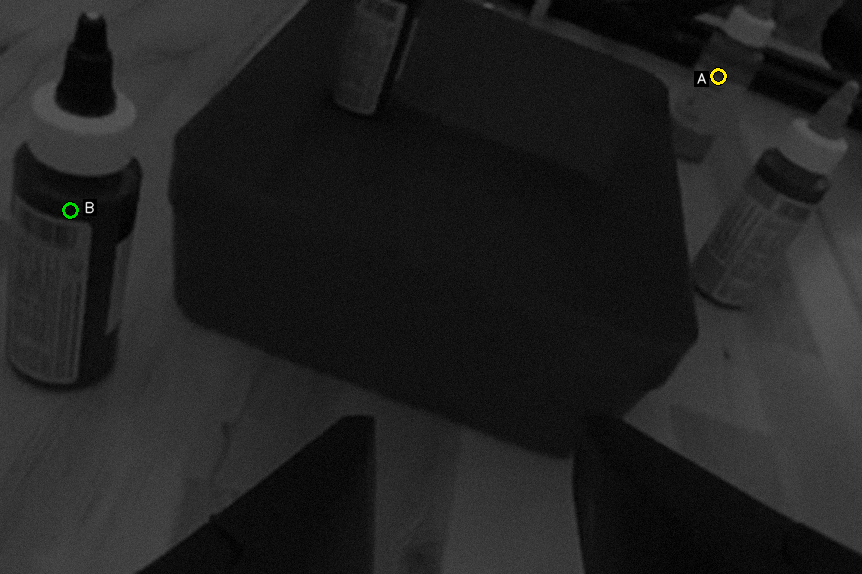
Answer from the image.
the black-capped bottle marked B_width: 1.4 in.
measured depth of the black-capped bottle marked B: 9.4 in.
